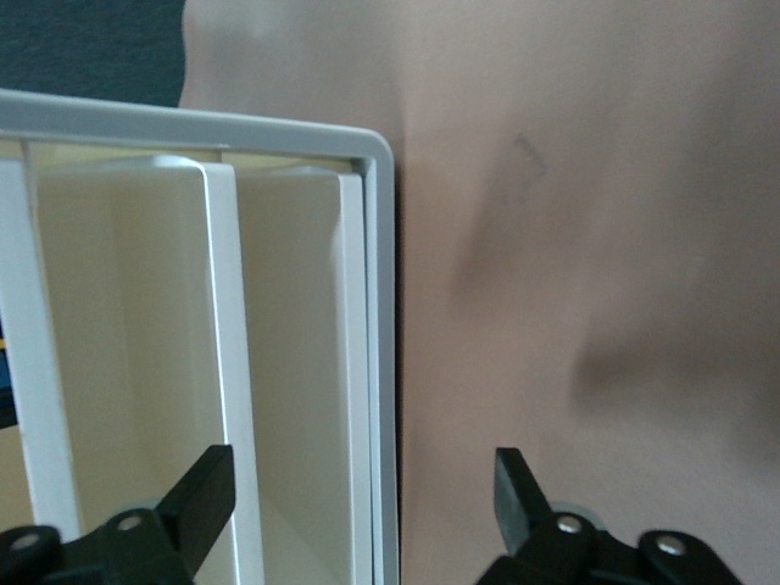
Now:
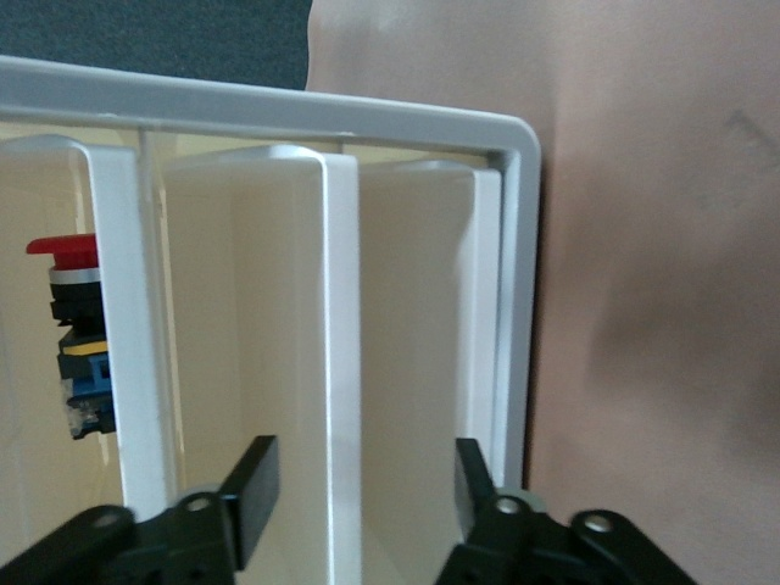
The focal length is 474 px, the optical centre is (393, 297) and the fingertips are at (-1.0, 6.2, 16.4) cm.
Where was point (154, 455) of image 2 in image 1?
[56, 462]
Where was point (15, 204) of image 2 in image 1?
out of view
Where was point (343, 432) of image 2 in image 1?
[239, 427]
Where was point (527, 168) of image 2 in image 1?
[382, 174]
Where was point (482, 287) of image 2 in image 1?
[351, 278]
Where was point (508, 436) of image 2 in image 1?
[382, 421]
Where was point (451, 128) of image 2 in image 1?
[315, 140]
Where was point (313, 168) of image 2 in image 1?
[195, 176]
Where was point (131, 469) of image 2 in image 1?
[37, 479]
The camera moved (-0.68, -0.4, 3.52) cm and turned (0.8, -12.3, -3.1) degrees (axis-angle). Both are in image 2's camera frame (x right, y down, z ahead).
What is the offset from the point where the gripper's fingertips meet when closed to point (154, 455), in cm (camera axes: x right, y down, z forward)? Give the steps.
Same point in image 1: (56, 462)
Lens distortion: small
Without the rotation = (56, 462) rotated by (-0.8, 12.3, 3.1) degrees = (182, 436)
Shift in x = 182 - 154 = 28 px
Pixels from centre = 182 - 393 = -211 px
Depth = (focal length * move right - pixels from centre * move ahead) / shift = (474 * (-0.68) - (-211) * 3.52) / 28 = (-322.32 - (-742.72)) / 28 = 420.4 / 28 = 15.0 cm
Right of the camera = (x - centre x) * depth / focal length = (154 - 393) * 15.0 / 474 = -7.6 cm
Down from the camera = (y - centre y) * depth / focal length = (455 - 297) * 15.0 / 474 = 5.0 cm
Offset = (right, down, depth) - fingertips = (-7.6, 5.0, 15.0) - (-1.0, 6.2, 16.4) = (-6.6, -1.2, -1.4) cm
Between the fingers? no
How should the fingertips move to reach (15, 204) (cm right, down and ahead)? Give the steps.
Same point in image 1: out of view, so can't triangulate
Estimated depth: about 26.6 cm
Right of the camera: about -21.5 cm
Down from the camera: about -5.3 cm
Offset = (right, down, depth) - fingertips = (-21.5, -5.3, 26.6) - (-1.0, 6.2, 16.4) = (-20.5, -11.5, 10.2) cm
Between the fingers? no
